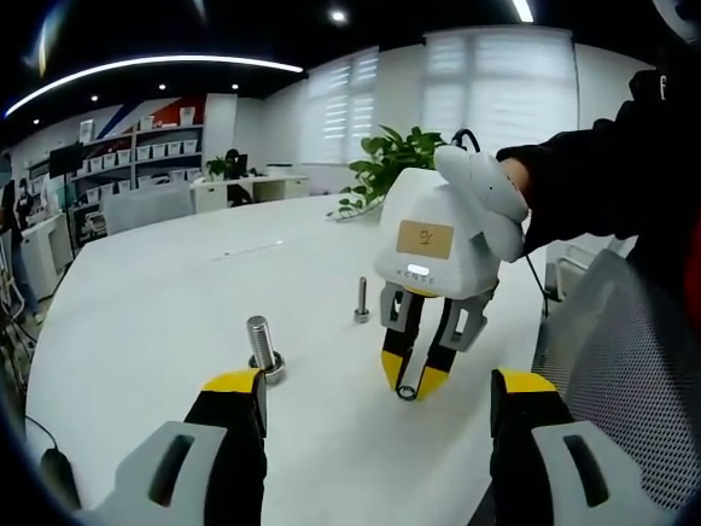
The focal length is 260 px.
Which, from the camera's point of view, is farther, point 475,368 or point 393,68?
point 393,68

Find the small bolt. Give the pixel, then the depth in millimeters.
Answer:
[360,299], 316 millimeters

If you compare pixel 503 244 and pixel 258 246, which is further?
pixel 258 246

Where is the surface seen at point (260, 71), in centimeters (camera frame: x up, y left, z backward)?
(352.0, 176.8, -356.3)

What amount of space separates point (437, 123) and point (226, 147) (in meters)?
3.95

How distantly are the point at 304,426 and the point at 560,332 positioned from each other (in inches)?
13.12

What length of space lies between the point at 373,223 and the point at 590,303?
68.6 centimetres

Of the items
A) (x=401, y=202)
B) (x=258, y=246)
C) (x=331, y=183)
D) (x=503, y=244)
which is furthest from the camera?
(x=331, y=183)

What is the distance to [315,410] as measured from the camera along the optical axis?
19.4 centimetres

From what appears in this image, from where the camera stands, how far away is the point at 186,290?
36.9 centimetres

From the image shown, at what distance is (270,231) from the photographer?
71.5cm

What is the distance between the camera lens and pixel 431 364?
0.18 meters

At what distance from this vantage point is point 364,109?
2924 mm

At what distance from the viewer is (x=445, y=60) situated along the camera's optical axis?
1.99 m

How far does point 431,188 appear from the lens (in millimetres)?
110

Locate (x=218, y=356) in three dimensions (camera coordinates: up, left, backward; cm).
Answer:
(-10.2, 14.7, -24.4)

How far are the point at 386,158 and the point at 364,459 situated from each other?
34.26 inches

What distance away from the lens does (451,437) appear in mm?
165
